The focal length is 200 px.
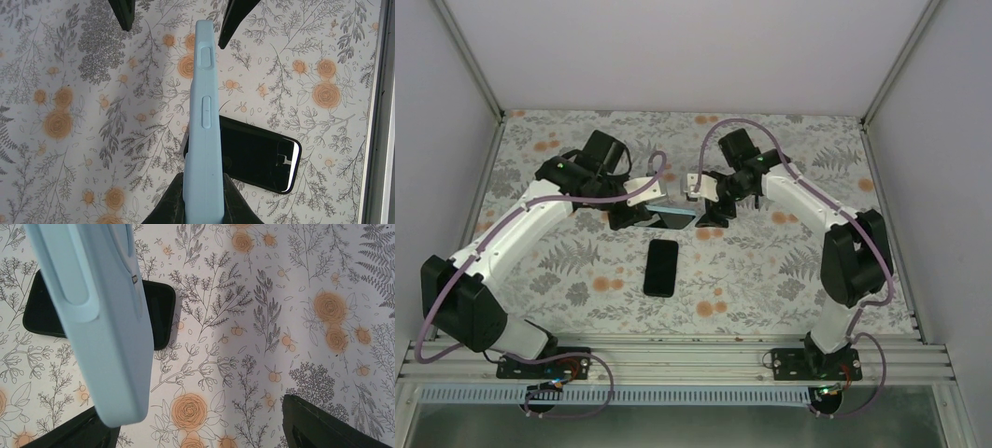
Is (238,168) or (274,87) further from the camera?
(274,87)

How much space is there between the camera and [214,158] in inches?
2.84

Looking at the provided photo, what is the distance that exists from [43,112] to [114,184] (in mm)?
160

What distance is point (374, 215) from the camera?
0.259 m

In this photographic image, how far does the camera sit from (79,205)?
28.2 cm

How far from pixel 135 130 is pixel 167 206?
0.248 meters

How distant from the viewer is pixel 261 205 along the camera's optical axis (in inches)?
10.63

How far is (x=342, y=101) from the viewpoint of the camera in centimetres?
28.7

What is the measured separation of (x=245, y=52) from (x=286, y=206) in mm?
224

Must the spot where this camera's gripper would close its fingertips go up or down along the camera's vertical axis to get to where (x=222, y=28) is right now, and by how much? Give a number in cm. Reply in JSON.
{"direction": "up", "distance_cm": 9.8}

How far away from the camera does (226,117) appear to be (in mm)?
283

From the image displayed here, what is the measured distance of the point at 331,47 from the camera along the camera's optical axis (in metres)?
0.302

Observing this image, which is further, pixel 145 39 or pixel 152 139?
pixel 145 39

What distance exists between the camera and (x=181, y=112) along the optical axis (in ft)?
0.975

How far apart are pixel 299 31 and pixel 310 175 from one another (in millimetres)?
213

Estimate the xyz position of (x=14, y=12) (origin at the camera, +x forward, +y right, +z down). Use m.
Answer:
(0.342, -0.313, -0.169)

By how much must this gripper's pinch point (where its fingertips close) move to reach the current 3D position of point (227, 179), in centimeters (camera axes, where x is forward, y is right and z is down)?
(-1.6, 1.0, -0.7)

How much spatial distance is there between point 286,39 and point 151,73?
0.214m

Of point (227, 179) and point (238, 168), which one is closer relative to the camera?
point (227, 179)

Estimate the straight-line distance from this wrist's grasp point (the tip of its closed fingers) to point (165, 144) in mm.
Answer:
202

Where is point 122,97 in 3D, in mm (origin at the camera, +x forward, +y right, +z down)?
(306, -116, -21)

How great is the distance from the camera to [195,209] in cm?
6.4

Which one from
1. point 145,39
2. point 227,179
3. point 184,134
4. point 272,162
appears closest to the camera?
point 227,179

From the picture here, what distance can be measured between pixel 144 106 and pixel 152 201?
13.5 centimetres

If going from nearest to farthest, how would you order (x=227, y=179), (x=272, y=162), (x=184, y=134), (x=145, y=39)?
(x=227, y=179)
(x=272, y=162)
(x=184, y=134)
(x=145, y=39)

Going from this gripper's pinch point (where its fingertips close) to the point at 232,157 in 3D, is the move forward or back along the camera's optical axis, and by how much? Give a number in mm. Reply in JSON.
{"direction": "forward", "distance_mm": 179}

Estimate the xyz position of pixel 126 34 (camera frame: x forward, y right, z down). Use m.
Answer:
(0.323, -0.116, -0.123)
